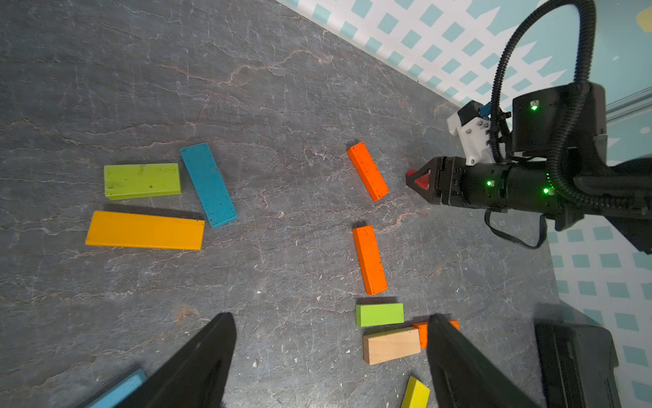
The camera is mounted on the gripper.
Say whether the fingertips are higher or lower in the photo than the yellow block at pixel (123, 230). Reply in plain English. In the photo, the fingertips appear lower than the yellow block at pixel (123, 230).
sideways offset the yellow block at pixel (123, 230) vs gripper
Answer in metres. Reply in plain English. The off-center distance of the yellow block at pixel (123, 230) from the gripper centerline is 0.191 m left.
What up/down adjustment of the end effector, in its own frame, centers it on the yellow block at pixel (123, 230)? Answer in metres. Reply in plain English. In gripper coordinates, the vertical correction needed to align with the yellow block at pixel (123, 230) is 0.032 m down.
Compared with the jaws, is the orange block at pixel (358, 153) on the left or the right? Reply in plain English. With the gripper as reference, the orange block at pixel (358, 153) sits to the right.
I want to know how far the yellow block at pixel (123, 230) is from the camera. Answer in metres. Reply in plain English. The distance from the camera to the yellow block at pixel (123, 230) comes out to 0.211 m.
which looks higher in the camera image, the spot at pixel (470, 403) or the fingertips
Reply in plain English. The fingertips are higher in the camera image.
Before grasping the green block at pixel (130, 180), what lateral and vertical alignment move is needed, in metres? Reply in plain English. The horizontal and vertical correction to target the green block at pixel (130, 180) is 0.194 m left and 0.002 m up.
